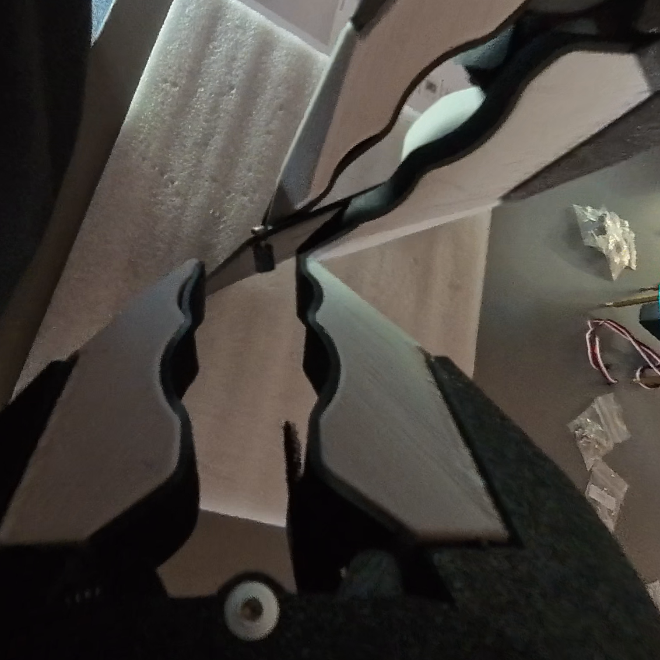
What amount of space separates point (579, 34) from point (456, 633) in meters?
0.134

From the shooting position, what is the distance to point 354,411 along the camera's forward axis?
84mm

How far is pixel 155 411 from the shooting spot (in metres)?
0.078

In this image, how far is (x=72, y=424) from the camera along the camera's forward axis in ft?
0.242

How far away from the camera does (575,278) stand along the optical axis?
0.454 metres

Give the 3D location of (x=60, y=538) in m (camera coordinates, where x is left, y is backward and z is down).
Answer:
(0.036, -0.059, 0.028)

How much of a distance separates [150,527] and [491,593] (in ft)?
0.150

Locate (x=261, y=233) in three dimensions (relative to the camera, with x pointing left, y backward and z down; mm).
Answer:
(24, -150, -32)

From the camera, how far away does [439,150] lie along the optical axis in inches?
5.55

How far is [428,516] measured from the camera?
0.227 feet

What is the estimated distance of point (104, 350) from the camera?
0.090 metres

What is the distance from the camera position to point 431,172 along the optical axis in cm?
13.8

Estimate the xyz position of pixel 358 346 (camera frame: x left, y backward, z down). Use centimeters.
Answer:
(-0.5, -10.0, 0.3)

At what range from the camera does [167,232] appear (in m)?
0.252
